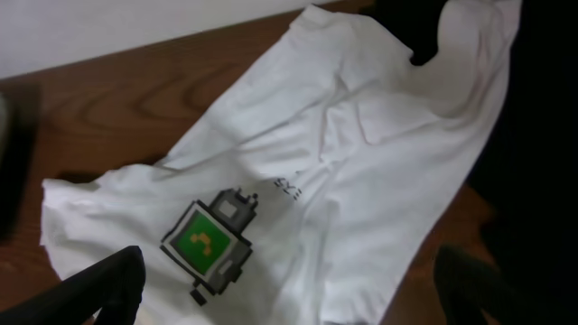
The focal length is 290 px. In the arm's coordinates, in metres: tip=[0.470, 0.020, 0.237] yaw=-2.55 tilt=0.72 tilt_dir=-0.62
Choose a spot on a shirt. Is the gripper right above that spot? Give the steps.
Shirt: at (379, 153)
Going straight down, the gripper lands at: (352, 242)
Gap right in the image ≈ 0.034 m
Gap up in the image ≈ 0.096 m
Image right, in the arm's axes = (cos(yaw), sin(yaw)) = (cos(-2.55), sin(-2.55)) = (-0.830, -0.558)
Image up, in the arm's axes = (-sin(yaw), cos(yaw)) = (0.558, -0.830)
Move = gap right · image right + gap up · image up = 0.034 · (-0.830, -0.558) + 0.096 · (0.558, -0.830) = (0.025, -0.099) m
New position = tip + move = (0.470, 0.020) + (0.025, -0.099) = (0.495, -0.079) m
Distance to move = √(0.025² + (-0.099)²) = 0.102 m
Lined up (within 0.02 m)? 0.102 ≥ 0.02, so no
